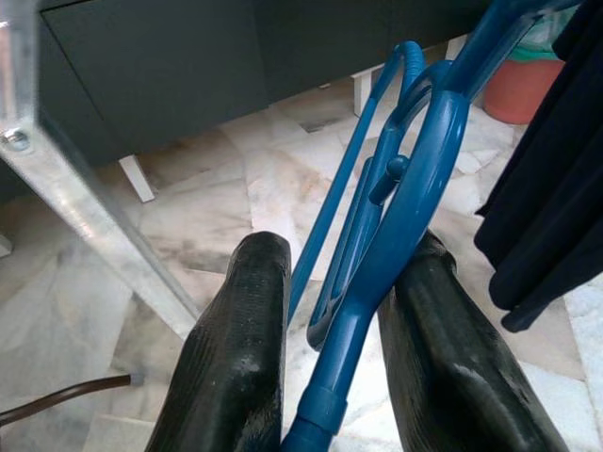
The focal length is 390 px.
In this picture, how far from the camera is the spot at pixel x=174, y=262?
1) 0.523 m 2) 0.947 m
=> 2
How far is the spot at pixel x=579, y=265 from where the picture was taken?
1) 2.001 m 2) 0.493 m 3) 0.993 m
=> 2
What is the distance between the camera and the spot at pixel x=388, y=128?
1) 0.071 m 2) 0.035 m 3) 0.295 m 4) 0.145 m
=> 4
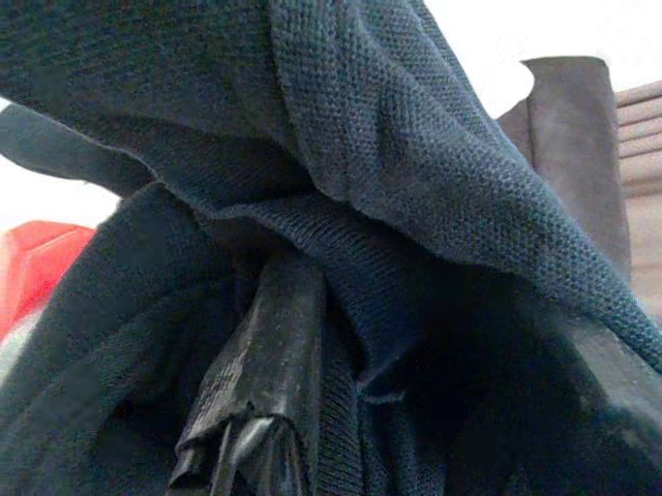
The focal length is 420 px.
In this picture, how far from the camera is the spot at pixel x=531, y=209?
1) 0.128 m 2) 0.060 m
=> 2
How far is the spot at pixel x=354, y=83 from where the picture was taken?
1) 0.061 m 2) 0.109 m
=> 1
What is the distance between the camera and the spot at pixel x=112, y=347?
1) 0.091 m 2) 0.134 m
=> 1
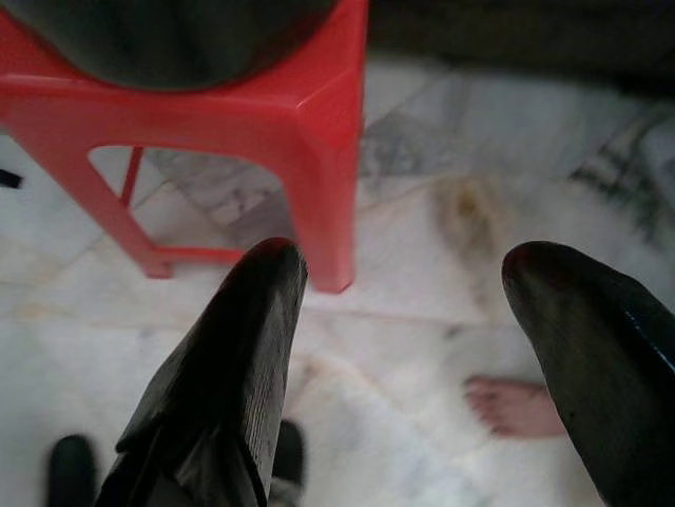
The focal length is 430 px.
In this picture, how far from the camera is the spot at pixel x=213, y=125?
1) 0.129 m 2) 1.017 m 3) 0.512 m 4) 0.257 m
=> 4
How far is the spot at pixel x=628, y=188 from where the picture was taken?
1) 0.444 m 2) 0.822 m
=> 2
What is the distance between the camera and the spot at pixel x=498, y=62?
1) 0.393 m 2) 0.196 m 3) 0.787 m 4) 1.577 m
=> 3
